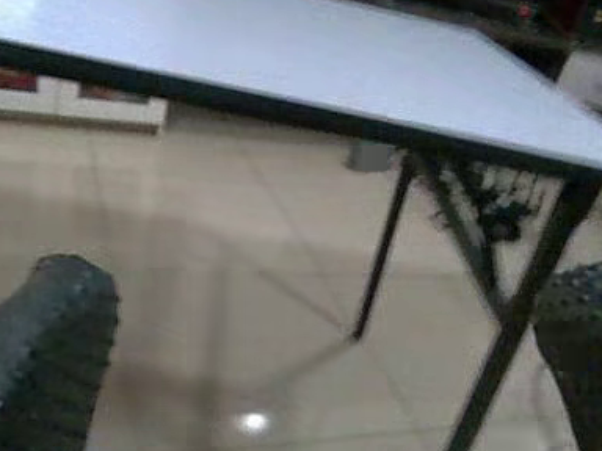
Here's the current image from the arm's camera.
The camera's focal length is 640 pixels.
[request] Please verify whether the lens is less than 20 centimetres from point (79, 432). Return a boolean.
[reply] true
[request] Which of point (557, 337) and point (155, 440) is at the front, depth-wise? Use a full sentence.
[reply] In this photo, of point (557, 337) and point (155, 440), the one closer to the camera is point (557, 337).
[request] Work out how far point (126, 63) is from the camera's viewpoint. In centimetres, please. Tell me briefly.
[reply] Measured from the camera, point (126, 63) is 50.6 centimetres away.
[request] Is point (35, 8) more remote from the camera than point (10, 425)? Return a boolean.
[reply] true
[request] how far away is point (358, 101) from the camera in this shot
In centimetres, please. Tell me briefly.
[reply] Looking through the camera, point (358, 101) is about 55.9 centimetres away.
